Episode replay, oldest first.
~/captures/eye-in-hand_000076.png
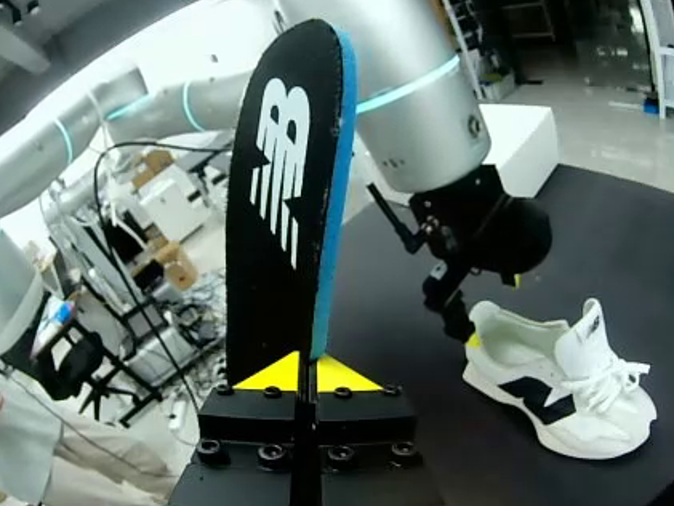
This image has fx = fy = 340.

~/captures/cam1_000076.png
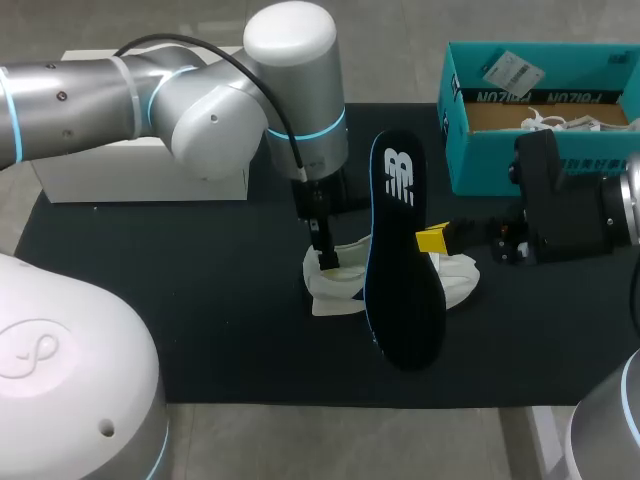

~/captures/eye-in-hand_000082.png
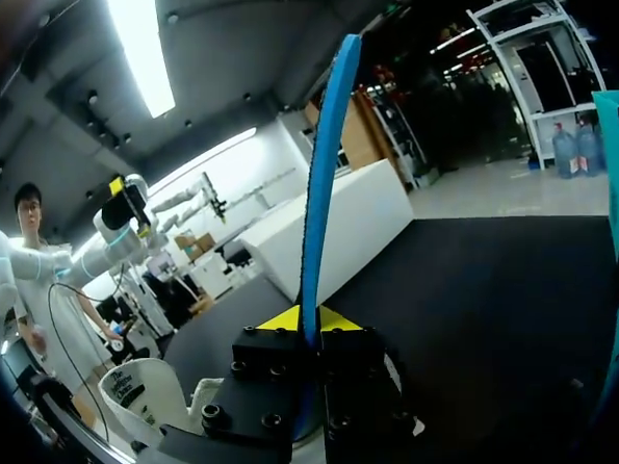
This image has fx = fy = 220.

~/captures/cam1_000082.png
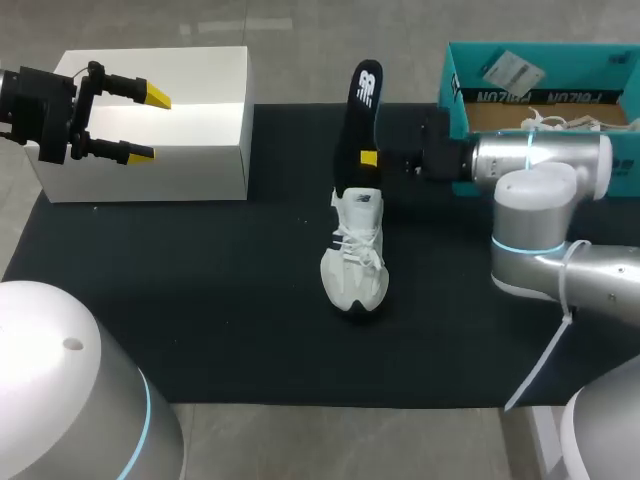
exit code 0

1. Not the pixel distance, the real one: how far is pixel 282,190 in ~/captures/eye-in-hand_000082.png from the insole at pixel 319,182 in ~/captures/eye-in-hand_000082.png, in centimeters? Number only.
492.4
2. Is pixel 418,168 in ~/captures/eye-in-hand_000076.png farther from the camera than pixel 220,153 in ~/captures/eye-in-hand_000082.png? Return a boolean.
false
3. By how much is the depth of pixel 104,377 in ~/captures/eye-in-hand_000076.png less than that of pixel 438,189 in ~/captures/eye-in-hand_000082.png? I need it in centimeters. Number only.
67.4
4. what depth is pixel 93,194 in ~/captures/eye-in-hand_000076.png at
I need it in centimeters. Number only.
137.9
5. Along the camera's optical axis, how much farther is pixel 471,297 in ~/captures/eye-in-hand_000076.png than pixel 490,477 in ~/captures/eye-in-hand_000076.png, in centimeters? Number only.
22.9
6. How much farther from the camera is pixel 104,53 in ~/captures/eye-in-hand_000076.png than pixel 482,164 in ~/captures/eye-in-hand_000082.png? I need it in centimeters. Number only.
80.1
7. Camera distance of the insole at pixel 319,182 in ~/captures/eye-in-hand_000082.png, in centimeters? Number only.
7.8
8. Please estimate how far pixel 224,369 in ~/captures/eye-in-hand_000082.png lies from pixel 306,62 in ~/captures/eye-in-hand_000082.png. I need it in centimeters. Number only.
453.6
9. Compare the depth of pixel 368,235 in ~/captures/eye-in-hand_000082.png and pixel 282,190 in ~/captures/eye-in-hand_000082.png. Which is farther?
pixel 282,190 in ~/captures/eye-in-hand_000082.png
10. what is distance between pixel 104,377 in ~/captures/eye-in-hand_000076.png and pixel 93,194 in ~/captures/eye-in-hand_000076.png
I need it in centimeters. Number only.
131.0
